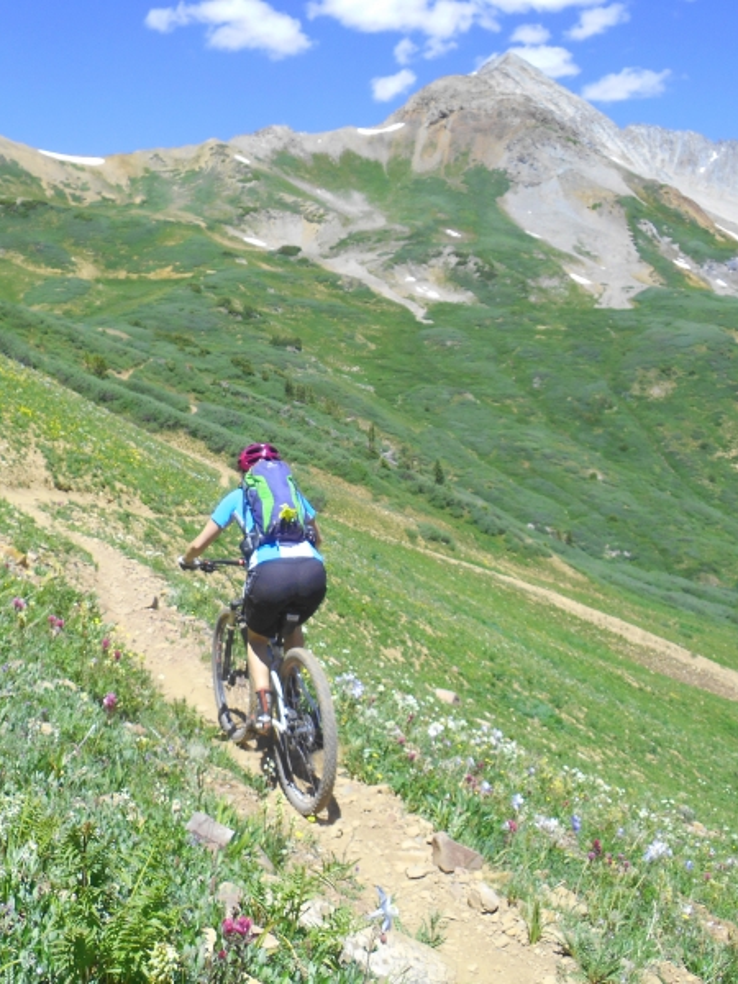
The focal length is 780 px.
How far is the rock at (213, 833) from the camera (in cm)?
503.5
